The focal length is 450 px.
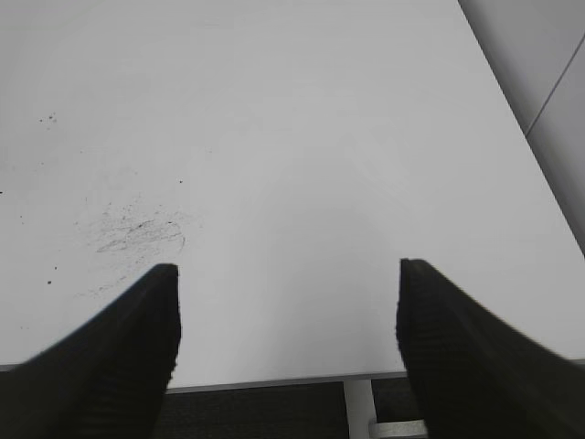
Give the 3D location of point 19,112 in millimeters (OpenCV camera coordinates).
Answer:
(-292, -96, 481)

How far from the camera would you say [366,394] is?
1.06 metres

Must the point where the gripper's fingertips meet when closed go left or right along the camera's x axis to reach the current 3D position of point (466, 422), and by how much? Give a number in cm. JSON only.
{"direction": "right", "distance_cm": 3.2}

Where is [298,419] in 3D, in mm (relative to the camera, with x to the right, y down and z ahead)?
(9, 529, 1103)

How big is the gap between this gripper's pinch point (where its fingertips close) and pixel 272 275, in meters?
0.26

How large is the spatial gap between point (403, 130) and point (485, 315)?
1.306 ft

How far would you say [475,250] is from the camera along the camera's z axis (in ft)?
1.27

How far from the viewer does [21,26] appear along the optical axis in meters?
0.57

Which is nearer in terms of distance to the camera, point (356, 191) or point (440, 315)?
point (440, 315)

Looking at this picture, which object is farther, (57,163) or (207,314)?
(57,163)

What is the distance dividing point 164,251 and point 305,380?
0.16 metres

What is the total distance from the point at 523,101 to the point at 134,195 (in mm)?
426

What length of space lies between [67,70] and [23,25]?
0.12 meters

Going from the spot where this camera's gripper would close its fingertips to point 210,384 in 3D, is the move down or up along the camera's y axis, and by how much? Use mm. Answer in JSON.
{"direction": "down", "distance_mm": 105}

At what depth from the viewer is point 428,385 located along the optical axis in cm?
10.0

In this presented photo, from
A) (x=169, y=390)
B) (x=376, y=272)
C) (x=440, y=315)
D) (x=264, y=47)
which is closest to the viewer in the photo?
(x=440, y=315)

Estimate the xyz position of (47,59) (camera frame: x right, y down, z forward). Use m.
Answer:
(-0.290, -0.167, 0.530)

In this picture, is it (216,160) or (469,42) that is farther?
(469,42)

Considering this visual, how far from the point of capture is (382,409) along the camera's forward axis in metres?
1.05

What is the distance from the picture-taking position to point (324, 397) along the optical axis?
113.1cm

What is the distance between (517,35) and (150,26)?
1.436 ft

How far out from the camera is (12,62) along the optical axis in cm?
52.7

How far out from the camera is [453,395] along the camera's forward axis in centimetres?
8.6

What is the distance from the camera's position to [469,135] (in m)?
0.46

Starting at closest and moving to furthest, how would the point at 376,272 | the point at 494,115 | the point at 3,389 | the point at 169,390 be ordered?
the point at 3,389 → the point at 169,390 → the point at 376,272 → the point at 494,115

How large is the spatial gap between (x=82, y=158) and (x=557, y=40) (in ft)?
1.57

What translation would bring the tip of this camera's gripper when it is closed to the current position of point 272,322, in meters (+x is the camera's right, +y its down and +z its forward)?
(-0.016, 0.068, 0.230)
